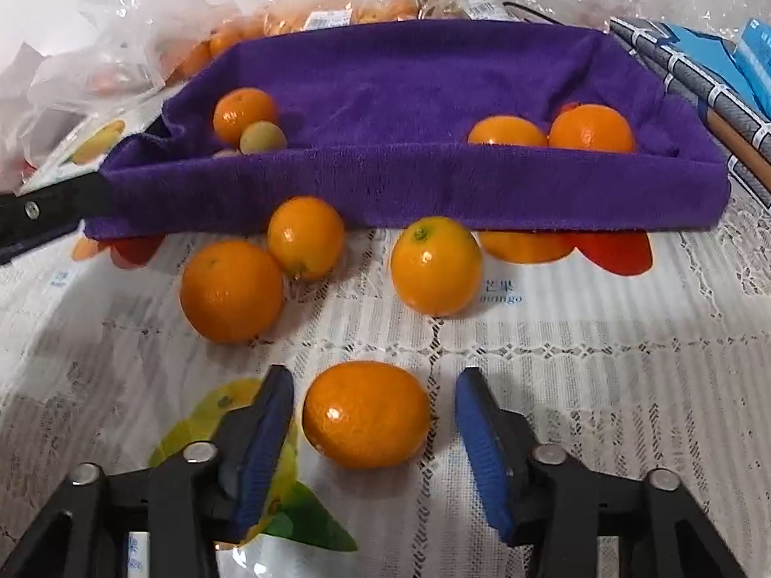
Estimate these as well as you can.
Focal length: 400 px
### 0.02 m wide hole, the orange at 364,415 pass or not
Return a boolean.
false

### What's the distance from my viewpoint to the orange at 364,415 in metres? Number only.
0.101

